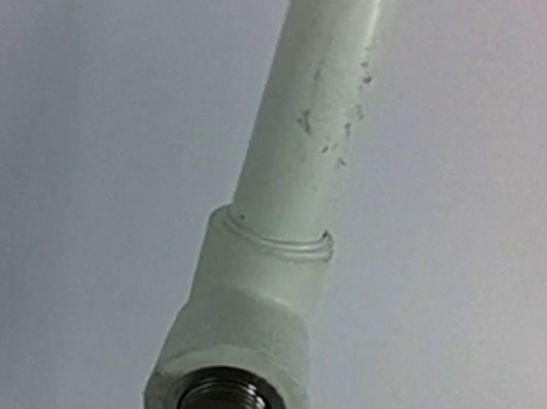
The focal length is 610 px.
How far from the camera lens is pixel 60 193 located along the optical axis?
0.50 metres

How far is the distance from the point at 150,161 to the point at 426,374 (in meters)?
0.32

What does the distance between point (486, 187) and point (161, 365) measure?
0.49 m

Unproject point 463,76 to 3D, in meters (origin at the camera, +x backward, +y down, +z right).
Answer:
(-0.552, -0.121, 0.181)

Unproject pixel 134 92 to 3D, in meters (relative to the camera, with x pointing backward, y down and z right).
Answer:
(-0.512, -0.098, -0.119)

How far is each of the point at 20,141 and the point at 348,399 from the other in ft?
1.24

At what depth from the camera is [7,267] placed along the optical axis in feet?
1.64

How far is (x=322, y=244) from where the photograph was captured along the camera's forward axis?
0.15m

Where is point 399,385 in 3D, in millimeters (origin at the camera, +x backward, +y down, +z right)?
(-548, 168, 121)

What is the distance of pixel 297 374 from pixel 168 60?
426mm

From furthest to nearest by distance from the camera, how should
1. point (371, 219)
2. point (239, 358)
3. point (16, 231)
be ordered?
point (371, 219)
point (16, 231)
point (239, 358)

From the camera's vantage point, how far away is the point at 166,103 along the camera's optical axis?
51.6 cm

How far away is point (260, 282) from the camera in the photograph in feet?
0.48

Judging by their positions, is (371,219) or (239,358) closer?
(239,358)

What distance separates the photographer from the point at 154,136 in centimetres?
51.5

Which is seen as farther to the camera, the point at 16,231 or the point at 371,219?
the point at 371,219

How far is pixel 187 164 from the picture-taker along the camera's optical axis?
0.52 m

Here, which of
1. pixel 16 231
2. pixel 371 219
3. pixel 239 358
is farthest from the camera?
pixel 371 219

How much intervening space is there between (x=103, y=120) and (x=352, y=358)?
30.8 centimetres

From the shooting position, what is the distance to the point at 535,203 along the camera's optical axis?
565 millimetres

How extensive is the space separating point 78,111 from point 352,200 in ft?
0.83

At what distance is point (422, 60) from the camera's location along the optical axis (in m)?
0.55

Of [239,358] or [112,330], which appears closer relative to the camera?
[239,358]
